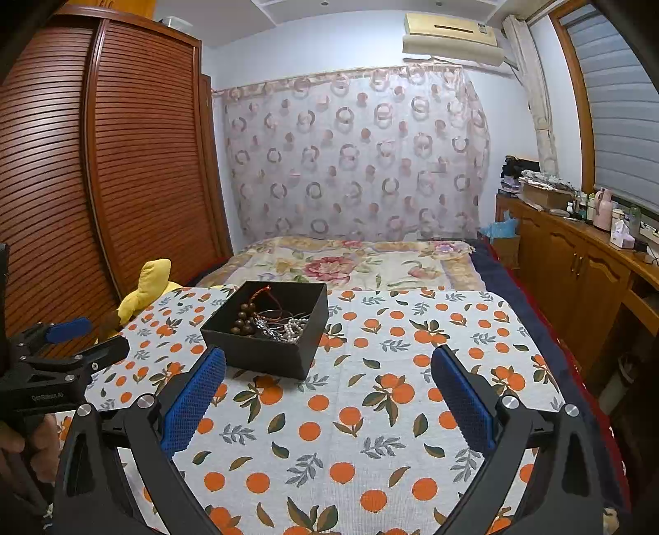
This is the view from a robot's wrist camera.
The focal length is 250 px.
[request] Seen from the camera, which is farther off, the yellow plush toy at (144, 291) or the cloth at (371, 411)?
[reply] The yellow plush toy, by depth.
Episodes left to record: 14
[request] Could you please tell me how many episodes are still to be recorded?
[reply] 14 episodes
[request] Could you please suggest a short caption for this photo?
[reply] Jewelry box on a fruit-print cloth
[request] Less than 1000 millimetres from the camera: is that where the surface at (434, 239) is? Answer yes or no.
[reply] no
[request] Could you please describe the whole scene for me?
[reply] A gripper reaches over a white cloth printed with orange fruit and leaves, where an open black box holds beads and silvery jewelry. Behind it are a floral fabric and a hanging curtain patterned with rings, with an air conditioner above. A large louvered wooden wardrobe stands on the left, and wooden cabinets with assorted items line the right.
[request] How much is the distance from the cloth at (371, 411) to the yellow plush toy at (144, 291) (millimeters)?
[reply] It comes to 656 millimetres.
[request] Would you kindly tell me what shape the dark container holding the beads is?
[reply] It is a rectangular box with an open top.
[request] Quick one: depth of the surface at (413, 222) (millimeters)?
[reply] Maybe 2060 millimetres.
